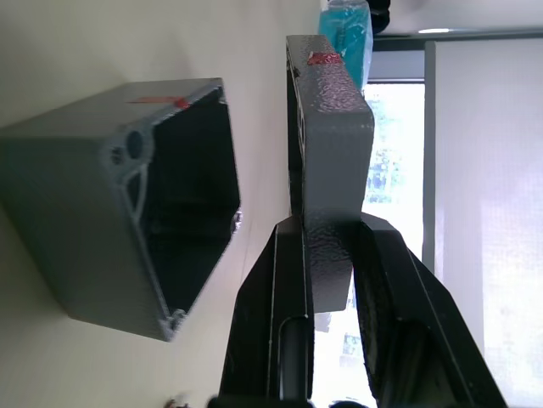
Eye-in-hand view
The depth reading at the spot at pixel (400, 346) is 6.3 centimeters.
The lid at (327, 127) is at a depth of 7.3 centimeters.
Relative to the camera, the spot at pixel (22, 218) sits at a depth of 9.4 centimeters.
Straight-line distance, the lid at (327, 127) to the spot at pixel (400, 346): 4.6 centimeters.
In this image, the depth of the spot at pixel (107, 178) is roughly 8.1 centimeters.
